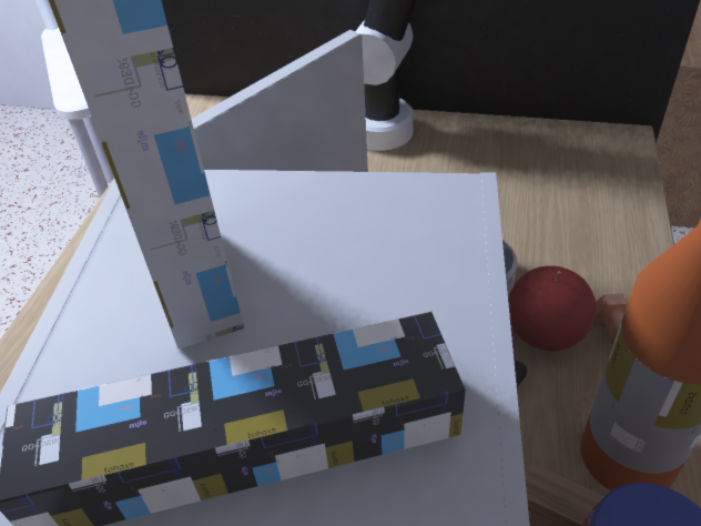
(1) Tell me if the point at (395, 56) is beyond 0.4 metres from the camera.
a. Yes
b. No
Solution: a
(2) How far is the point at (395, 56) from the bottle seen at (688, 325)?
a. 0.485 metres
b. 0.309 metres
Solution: a
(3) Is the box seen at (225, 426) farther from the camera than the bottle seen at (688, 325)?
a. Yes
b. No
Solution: b
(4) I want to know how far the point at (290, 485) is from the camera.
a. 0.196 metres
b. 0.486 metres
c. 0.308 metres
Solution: c
